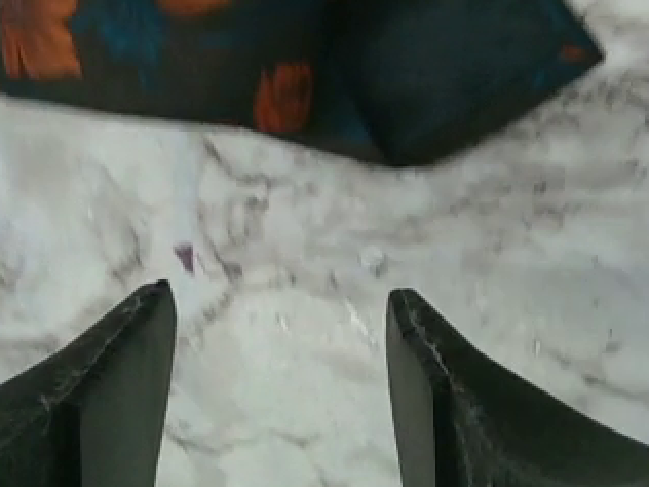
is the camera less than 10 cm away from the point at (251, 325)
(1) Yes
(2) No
2

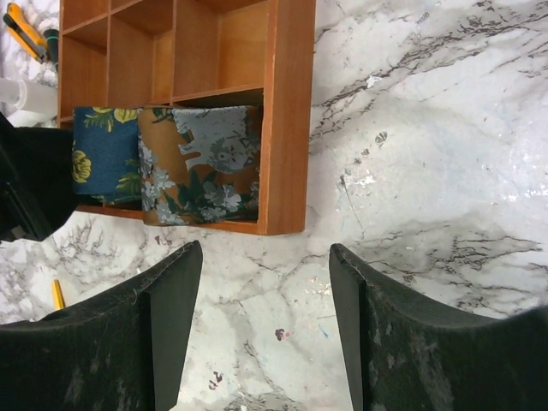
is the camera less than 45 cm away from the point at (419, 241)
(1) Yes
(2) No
1

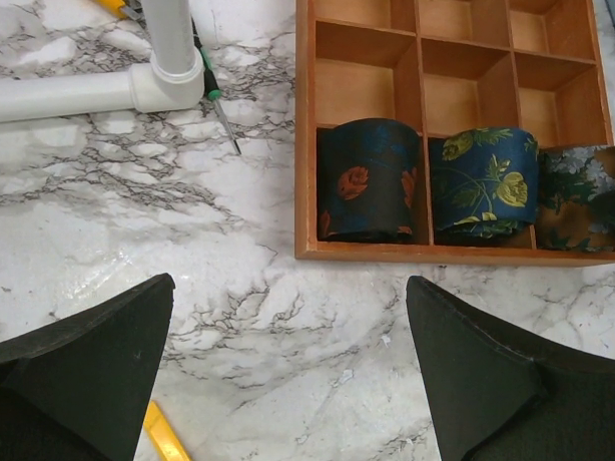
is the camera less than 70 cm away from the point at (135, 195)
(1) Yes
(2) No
1

